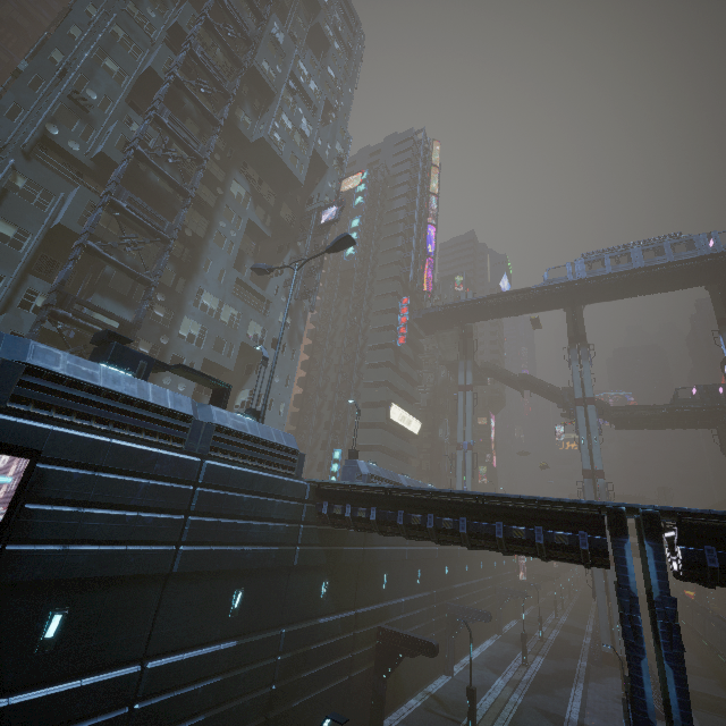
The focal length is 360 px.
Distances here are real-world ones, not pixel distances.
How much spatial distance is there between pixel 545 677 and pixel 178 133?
174 ft

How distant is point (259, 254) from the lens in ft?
139

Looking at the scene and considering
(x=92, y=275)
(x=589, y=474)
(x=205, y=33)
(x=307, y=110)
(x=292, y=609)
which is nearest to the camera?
(x=292, y=609)

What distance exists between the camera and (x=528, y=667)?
109ft

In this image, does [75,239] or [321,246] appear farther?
[321,246]

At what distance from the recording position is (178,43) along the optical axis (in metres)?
30.4

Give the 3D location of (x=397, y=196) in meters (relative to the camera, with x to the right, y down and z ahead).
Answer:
(6.30, -30.24, 66.06)

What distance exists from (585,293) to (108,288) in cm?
5198

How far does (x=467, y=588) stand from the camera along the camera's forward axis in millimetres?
35938

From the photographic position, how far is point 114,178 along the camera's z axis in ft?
73.7

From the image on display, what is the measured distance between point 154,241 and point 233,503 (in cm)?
1954

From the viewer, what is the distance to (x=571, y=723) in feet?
78.2

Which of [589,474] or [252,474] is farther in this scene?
[589,474]

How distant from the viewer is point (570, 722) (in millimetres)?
23984

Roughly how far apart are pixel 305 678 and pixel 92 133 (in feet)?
112

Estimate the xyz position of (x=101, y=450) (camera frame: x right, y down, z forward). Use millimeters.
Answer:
(-7468, 2511, 10367)

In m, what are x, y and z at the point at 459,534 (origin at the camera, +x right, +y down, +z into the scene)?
(3.82, 6.77, 14.30)

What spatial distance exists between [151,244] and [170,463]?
774 inches

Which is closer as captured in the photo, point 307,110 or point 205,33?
point 205,33

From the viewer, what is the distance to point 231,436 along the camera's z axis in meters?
14.7

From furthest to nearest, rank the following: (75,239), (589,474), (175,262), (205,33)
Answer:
(589,474)
(205,33)
(175,262)
(75,239)

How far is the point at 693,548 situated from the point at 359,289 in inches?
2012

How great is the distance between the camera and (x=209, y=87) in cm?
2981
